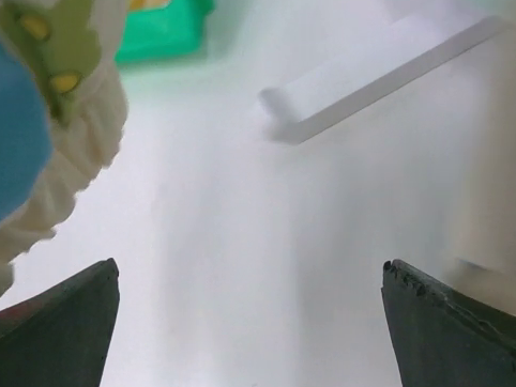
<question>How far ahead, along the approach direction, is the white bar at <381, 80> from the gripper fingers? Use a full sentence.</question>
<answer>To be level with the white bar at <381, 80>, the gripper must still advance 15.1 cm.</answer>
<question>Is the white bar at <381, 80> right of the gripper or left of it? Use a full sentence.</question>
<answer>In the photo, the white bar at <381, 80> is found to the right of the gripper.</answer>
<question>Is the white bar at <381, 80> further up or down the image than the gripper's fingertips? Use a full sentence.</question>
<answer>The white bar at <381, 80> is further up in the image.</answer>
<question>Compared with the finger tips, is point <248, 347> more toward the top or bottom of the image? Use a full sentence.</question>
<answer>Point <248, 347> is closer to the bottom edge than the finger tips.</answer>
